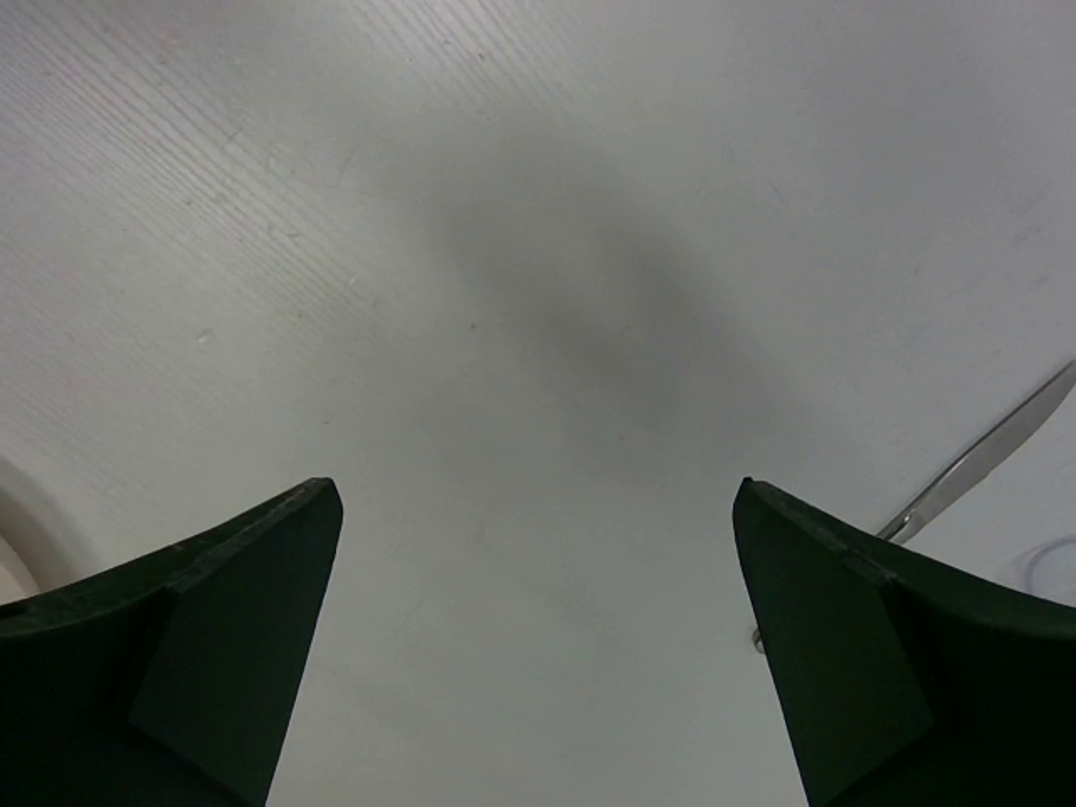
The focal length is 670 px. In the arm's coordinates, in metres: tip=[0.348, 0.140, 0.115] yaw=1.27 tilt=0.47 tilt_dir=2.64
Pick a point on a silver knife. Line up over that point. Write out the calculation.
Silver knife: at (1014, 429)
Spot straight below the gripper: (505, 344)
Error right in the image ~ 0.221 m
Error up in the image ~ -0.047 m
Image right, in the arm's axes = (cos(yaw), sin(yaw)) = (cos(1.27), sin(1.27)) = (0.296, 0.955)
Image up, in the arm's axes = (-sin(yaw), cos(yaw)) = (-0.955, 0.296)
Move = error right * image right + error up * image up = 0.221 * (0.296, 0.955) + (-0.047) * (-0.955, 0.296) = (0.110, 0.197) m
Goal = tip + move = (0.348, 0.140) + (0.110, 0.197) = (0.458, 0.337) m
Length of the move = sqrt(0.110**2 + 0.197**2) = 0.226 m
Lined up already (within 0.02 m)? 0.226 >= 0.02, so no
